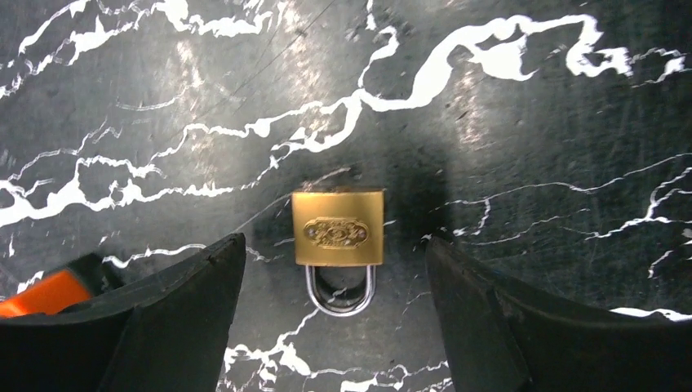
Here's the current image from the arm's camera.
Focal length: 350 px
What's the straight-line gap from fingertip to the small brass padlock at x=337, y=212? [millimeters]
16 millimeters
